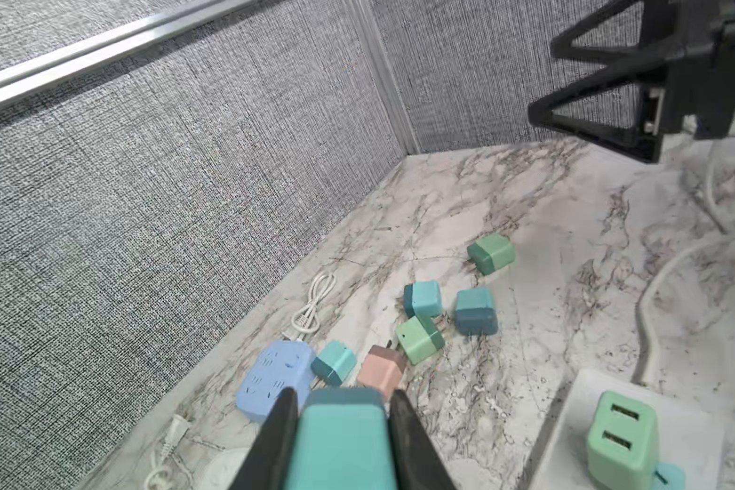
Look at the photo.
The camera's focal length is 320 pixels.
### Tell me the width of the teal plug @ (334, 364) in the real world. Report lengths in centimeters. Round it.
about 4 cm

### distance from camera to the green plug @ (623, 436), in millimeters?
about 181 mm

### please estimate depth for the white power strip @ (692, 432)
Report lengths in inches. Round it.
about 8 in

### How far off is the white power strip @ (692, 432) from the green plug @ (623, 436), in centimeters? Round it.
about 7 cm

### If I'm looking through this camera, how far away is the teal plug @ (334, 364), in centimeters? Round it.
about 39 cm

